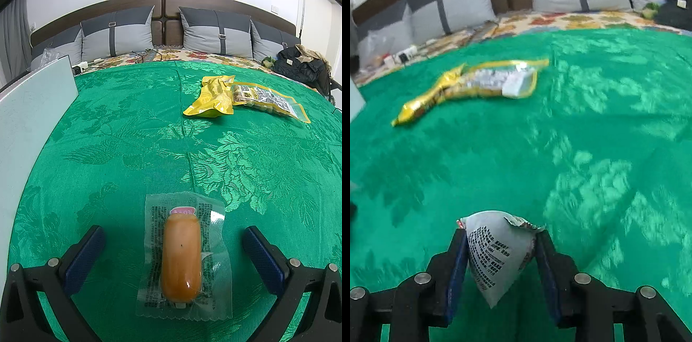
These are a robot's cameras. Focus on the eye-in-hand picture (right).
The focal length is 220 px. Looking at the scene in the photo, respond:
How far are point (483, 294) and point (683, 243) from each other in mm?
133

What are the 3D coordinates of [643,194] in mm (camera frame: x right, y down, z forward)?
(92, 17, 149)

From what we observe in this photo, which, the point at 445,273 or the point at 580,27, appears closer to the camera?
the point at 445,273

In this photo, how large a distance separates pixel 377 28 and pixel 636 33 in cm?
158.6

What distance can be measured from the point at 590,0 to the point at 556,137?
1.153 m

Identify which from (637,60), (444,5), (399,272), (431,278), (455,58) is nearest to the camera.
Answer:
(431,278)

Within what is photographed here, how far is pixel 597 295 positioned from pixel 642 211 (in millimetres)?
99

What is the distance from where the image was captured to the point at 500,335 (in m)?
0.105

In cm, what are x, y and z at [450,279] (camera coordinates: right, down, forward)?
(-2.5, 4.0, 7.2)

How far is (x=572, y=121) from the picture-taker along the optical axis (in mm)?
220

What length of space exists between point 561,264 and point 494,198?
0.101 metres

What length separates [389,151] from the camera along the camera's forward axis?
26.0 cm

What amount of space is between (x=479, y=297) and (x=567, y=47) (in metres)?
0.417

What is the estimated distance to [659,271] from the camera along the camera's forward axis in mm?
111

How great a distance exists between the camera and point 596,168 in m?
0.174

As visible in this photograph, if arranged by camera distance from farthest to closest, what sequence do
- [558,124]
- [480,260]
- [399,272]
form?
[558,124]
[399,272]
[480,260]

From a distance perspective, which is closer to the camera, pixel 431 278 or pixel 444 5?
pixel 431 278

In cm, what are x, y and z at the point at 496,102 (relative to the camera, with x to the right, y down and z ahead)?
(-3.1, -8.7, 27.5)

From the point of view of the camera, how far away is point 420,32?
3.625 ft

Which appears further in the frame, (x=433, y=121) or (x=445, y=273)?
(x=433, y=121)

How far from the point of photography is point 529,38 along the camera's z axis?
17.97 inches

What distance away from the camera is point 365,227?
0.592 feet

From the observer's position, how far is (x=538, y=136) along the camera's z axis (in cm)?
21.5
